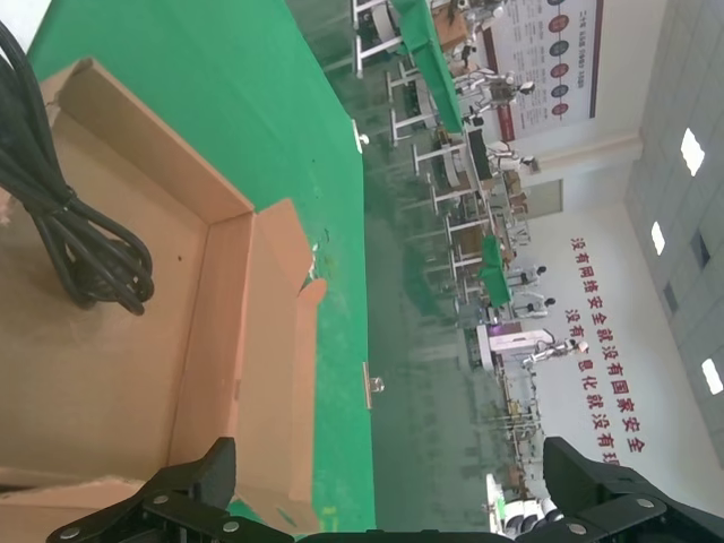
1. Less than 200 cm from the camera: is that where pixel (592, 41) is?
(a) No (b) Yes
a
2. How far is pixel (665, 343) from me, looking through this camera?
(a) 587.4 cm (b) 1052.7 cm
a
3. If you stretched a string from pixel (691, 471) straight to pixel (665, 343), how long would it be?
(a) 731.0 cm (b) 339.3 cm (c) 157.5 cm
c
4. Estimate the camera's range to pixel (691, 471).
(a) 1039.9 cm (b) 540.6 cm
b
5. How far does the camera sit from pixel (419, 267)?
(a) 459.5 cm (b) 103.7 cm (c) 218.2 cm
a
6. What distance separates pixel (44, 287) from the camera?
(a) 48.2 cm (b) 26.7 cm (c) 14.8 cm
b
